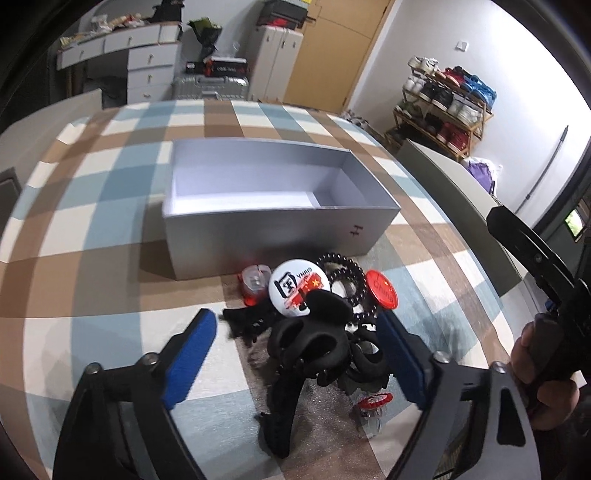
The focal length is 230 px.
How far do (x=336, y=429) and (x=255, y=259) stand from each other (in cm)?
13.3

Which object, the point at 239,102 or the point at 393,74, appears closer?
the point at 239,102

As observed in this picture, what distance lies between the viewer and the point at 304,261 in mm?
160

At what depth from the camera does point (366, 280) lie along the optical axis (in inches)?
7.28

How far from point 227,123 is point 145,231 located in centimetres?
26.7

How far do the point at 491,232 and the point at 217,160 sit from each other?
0.213 m

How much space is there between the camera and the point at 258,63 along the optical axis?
1099 mm

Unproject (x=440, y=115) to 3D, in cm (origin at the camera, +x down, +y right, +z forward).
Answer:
(-93.9, 98.6, 111.1)

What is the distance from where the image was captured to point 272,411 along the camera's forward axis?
113 millimetres

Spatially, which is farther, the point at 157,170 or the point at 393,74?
the point at 393,74

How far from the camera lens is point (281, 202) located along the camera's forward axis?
23.4 centimetres

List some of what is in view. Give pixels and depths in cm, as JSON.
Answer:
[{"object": "red pin badge", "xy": [380, 294], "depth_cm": 17.9}, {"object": "white pin badge", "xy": [298, 287], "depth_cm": 15.1}, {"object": "open silver box", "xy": [280, 225], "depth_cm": 14.2}]

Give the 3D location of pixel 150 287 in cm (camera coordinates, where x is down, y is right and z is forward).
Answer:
(2.5, -10.5, 13.8)

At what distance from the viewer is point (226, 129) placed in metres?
0.319

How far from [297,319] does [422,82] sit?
1.711 meters

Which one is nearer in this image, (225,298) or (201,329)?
(201,329)

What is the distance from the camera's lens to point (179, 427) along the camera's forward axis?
90 millimetres

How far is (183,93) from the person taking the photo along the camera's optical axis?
957 millimetres
